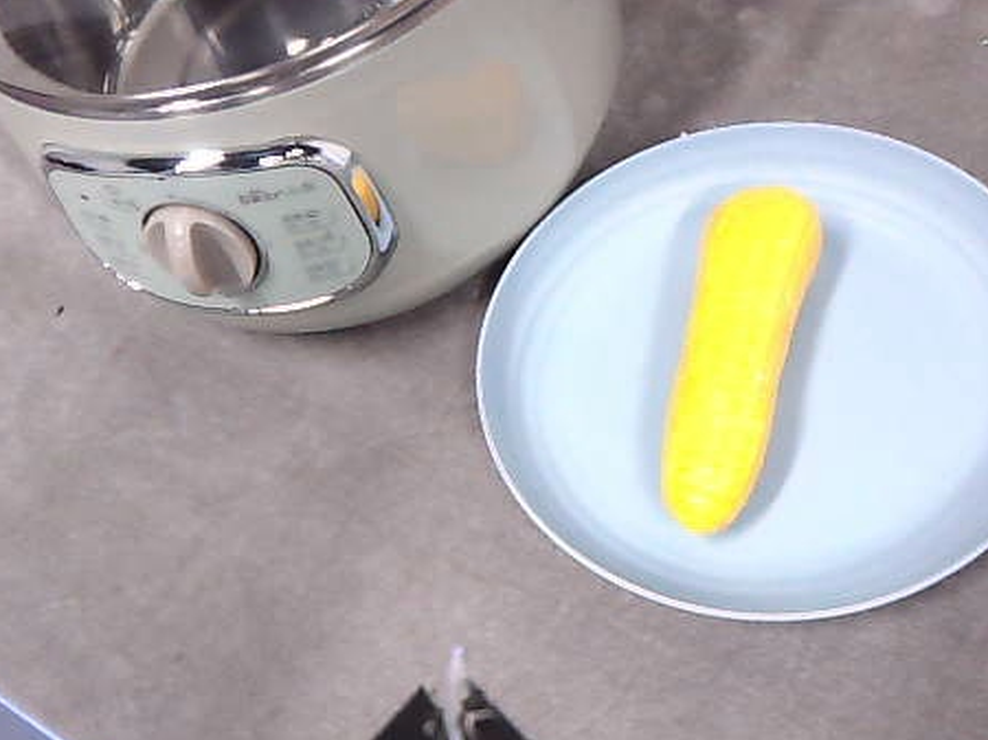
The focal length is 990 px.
1. If the camera had to face the corn @ column 738, row 356 squarely, which way would it rotate, right or left?
right
2. Sorting by position in the frame with the highest in the image listed first, which of the steamer @ column 455, row 148 or the corn @ column 738, row 356 comes first?
the steamer
3. If something is placed just left of the corn @ column 738, row 356 in the picture, is it on the side of the corn @ column 738, row 356 that faces the steamer @ column 455, row 148?
yes
